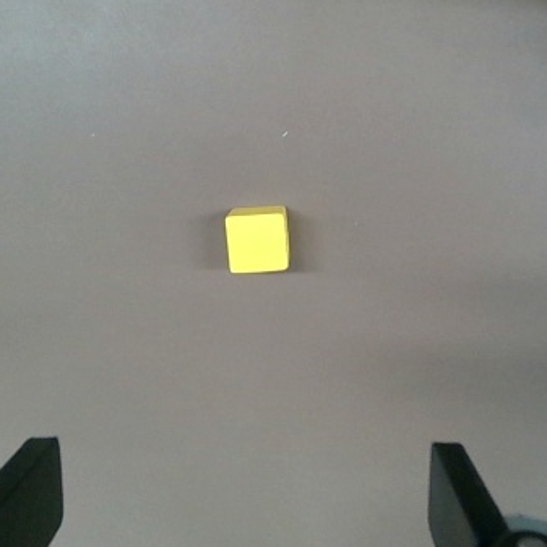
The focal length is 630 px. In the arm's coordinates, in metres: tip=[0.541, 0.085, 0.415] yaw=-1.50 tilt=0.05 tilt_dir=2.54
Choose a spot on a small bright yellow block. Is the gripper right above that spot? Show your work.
Small bright yellow block: at (258, 231)
Spot straight below the gripper: (288, 234)
Offset right in the image ≈ -0.025 m
Offset up in the image ≈ 0.004 m
Image right, in the arm's axes = (cos(yaw), sin(yaw)) = (cos(-1.50), sin(-1.50)) = (0.071, -0.997)
Image up, in the arm's axes = (-sin(yaw), cos(yaw)) = (0.997, 0.071)
Move = offset right * image right + offset up * image up = -0.025 * (0.071, -0.997) + 0.004 * (0.997, 0.071) = (0.002, 0.025) m
Goal = tip + move = (0.541, 0.085) + (0.002, 0.025) = (0.543, 0.110) m
Distance to move = sqrt(0.002^2 + 0.025^2) = 0.025 m
Lined up (within 0.02 m)? 0.025 >= 0.02, so no
